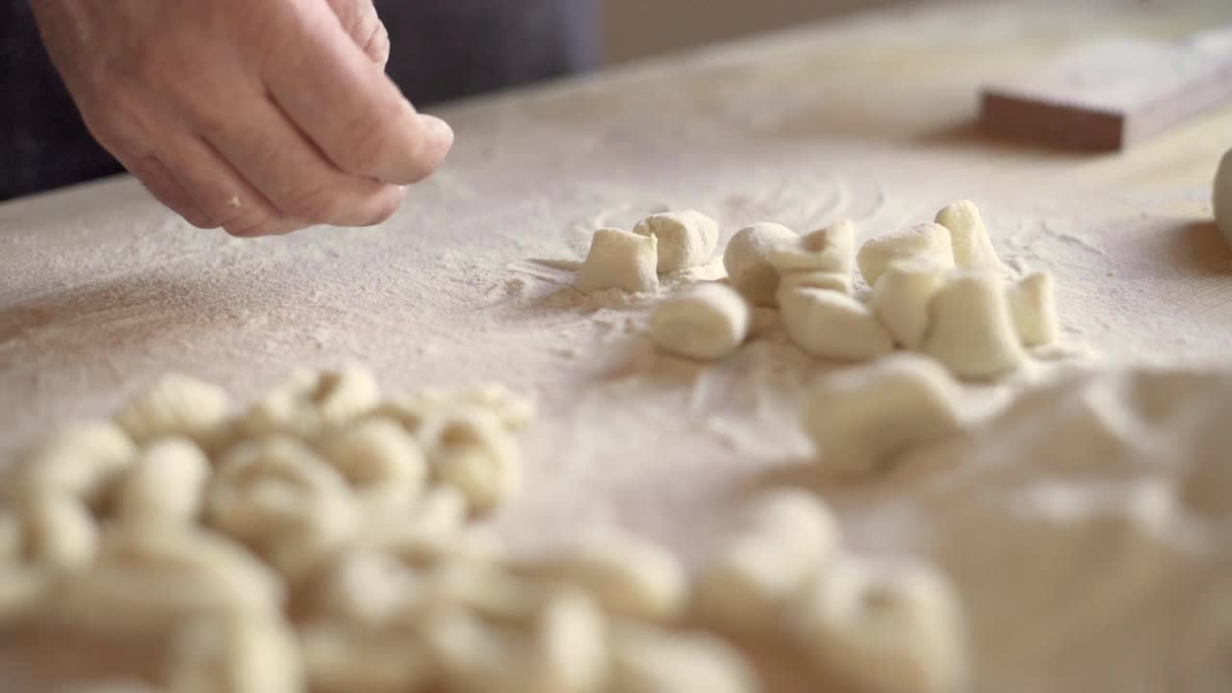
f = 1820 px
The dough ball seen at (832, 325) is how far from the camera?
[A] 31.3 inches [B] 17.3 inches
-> [B]
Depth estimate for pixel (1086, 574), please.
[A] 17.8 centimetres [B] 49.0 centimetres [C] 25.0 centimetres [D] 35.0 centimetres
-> [D]
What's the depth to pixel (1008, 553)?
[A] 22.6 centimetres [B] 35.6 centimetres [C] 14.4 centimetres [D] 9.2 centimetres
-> [B]
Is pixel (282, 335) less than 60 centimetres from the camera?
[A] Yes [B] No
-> [A]
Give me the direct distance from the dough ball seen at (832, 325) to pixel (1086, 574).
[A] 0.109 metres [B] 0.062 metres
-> [A]
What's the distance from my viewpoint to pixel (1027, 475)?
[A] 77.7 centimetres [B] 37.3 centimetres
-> [B]
